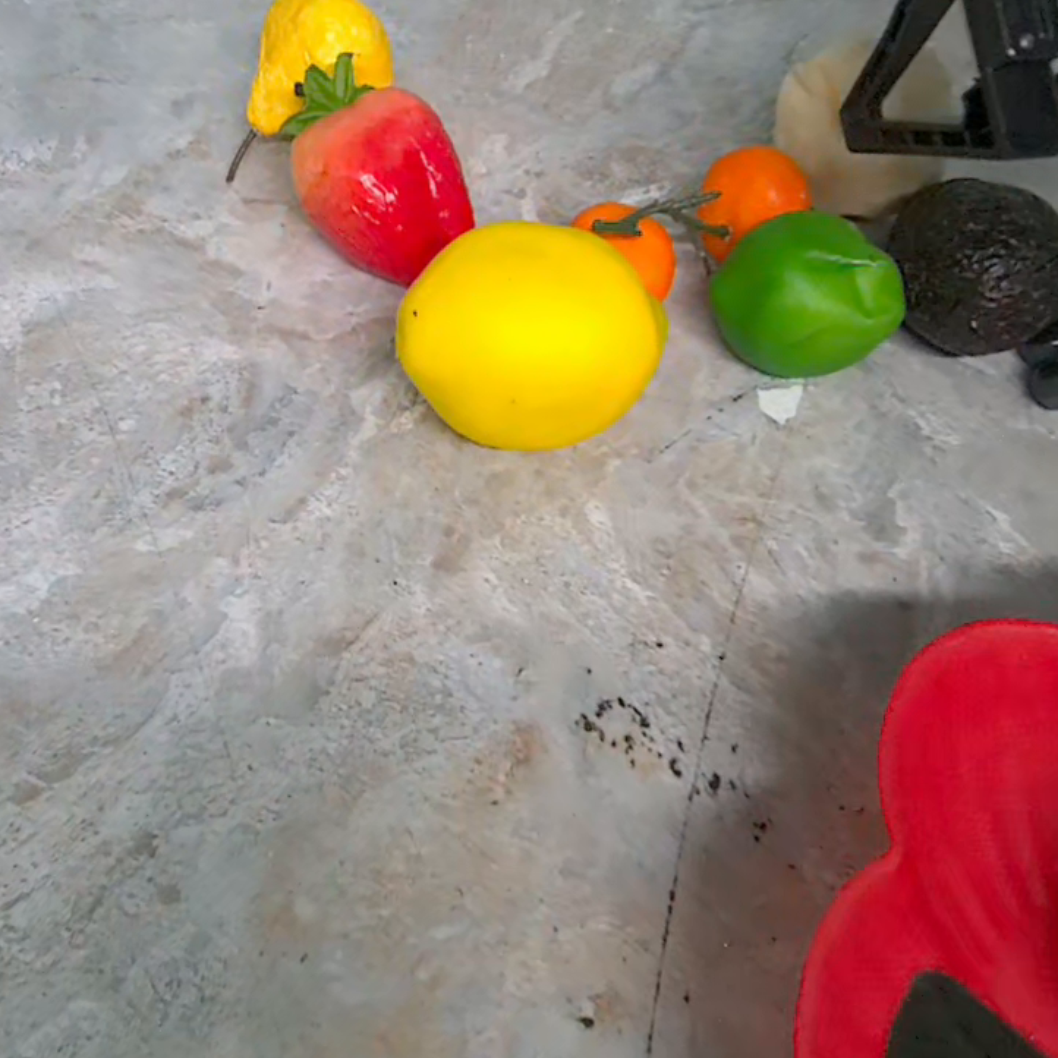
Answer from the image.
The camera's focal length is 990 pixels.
- Pushing the lemon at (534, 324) away from the dark avocado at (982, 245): right or left, camera view?
- Left.
- If this photo is mirrored horizontally, which side of the dark avocado will the lemon be on, left or right?
- Right.
